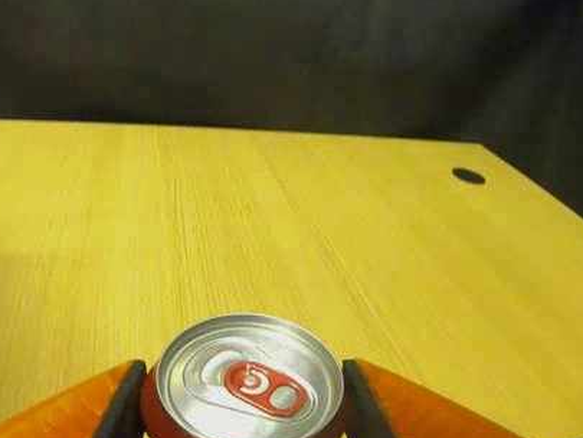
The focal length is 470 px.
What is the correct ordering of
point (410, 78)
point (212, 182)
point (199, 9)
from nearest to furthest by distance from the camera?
point (212, 182), point (199, 9), point (410, 78)

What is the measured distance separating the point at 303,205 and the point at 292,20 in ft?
1.047

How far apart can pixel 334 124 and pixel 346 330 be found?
1.529ft

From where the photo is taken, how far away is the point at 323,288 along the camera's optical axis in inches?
14.16

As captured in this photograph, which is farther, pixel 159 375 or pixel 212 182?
pixel 212 182

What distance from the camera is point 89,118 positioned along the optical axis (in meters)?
0.599

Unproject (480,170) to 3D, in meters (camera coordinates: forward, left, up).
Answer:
(0.663, -0.295, 0.078)

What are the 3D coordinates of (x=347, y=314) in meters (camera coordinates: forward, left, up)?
(0.337, -0.043, -0.083)

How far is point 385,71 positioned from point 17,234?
571mm

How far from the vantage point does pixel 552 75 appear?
2.321 ft

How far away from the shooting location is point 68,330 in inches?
10.31

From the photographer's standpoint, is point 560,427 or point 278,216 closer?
point 560,427

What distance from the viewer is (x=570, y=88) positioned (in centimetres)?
66.1

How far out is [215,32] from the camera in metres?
0.572

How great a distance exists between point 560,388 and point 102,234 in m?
0.399

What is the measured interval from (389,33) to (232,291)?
1.684 ft

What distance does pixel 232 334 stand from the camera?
131mm

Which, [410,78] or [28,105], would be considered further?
[410,78]

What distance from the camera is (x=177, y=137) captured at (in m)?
0.576

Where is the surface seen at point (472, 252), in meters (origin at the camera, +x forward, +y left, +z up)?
(0.446, -0.188, -0.043)

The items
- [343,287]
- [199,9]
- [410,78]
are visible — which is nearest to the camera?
[343,287]

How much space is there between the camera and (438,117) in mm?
734

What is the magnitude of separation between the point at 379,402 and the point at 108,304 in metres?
0.229
